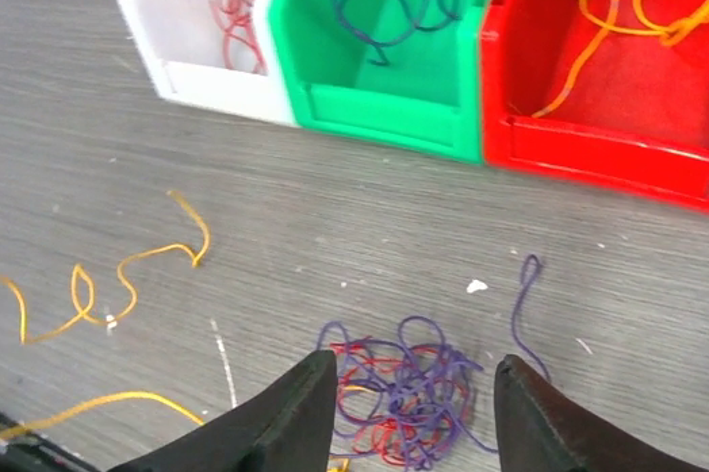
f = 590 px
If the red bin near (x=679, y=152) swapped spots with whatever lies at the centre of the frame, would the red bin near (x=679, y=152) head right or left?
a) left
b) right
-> a) left
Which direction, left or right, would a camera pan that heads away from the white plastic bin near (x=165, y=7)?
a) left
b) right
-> b) right
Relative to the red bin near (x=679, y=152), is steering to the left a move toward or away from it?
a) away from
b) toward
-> a) away from
